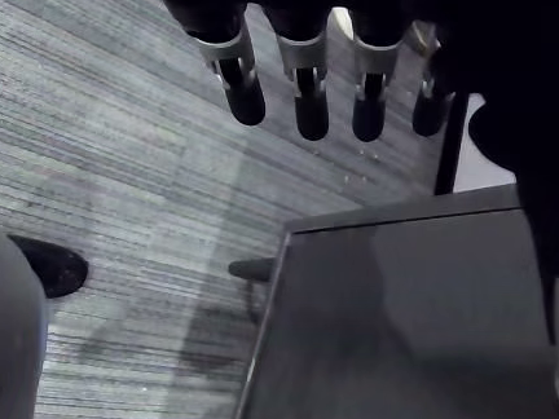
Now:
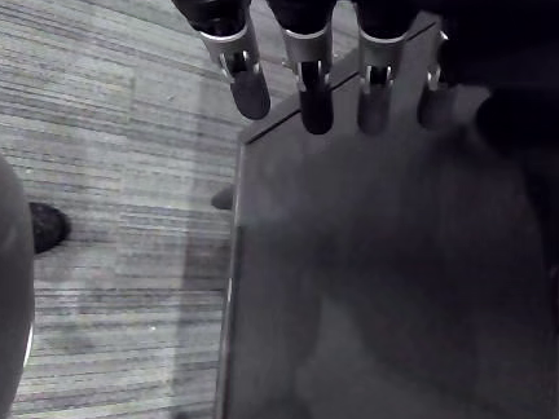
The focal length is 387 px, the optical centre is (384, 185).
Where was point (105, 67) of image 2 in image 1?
[161, 134]
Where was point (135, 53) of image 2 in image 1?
[190, 126]
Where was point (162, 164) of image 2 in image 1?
[191, 227]
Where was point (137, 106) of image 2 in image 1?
[181, 172]
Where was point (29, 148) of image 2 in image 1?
[76, 196]
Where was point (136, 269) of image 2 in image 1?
[142, 326]
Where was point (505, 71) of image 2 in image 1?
on the gripper
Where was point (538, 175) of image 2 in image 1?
on the gripper
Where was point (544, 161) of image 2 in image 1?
on the gripper
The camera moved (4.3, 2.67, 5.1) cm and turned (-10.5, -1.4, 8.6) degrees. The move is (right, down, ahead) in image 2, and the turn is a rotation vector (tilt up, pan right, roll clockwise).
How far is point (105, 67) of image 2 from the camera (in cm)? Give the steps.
In image 1: (161, 134)
Lens distortion: small
Without the rotation = (161, 134) rotated by (10.5, 1.4, -8.6) degrees = (156, 95)
Shift in x = 156 - 105 = 51 px
Pixels from centre = 156 - 384 = -228 px
Depth = (focal length × move right - pixels from centre × move ahead) / shift = (387 × 4.3 - (-228) × 5.1) / 51 = (1664.1 - (-1162.8)) / 51 = 2826.9 / 51 = 55.4 cm
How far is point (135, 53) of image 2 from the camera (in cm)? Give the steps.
In image 1: (190, 126)
Lens distortion: small
Without the rotation = (190, 126) rotated by (10.5, 1.4, -8.6) degrees = (182, 82)
Shift in x = 182 - 135 = 47 px
Pixels from centre = 182 - 384 = -202 px
Depth = (focal length × move right - pixels from centre × move ahead) / shift = (387 × 4.3 - (-202) × 5.1) / 47 = (1664.1 - (-1030.2)) / 47 = 2694.3 / 47 = 57.3 cm
